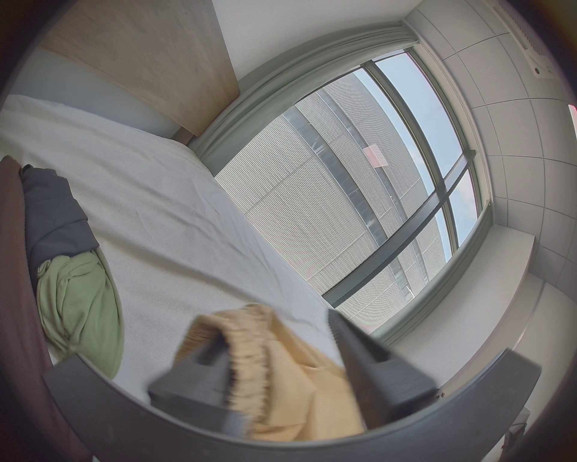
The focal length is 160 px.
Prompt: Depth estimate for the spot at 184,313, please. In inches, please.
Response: ~7.9 in

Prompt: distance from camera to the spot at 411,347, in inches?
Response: ~47.3 in

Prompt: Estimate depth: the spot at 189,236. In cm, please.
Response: ~33.9 cm

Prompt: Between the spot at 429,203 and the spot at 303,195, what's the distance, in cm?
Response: ~129.9 cm

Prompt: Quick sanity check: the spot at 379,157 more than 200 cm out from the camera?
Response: no

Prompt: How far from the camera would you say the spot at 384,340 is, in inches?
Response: ~51.6 in

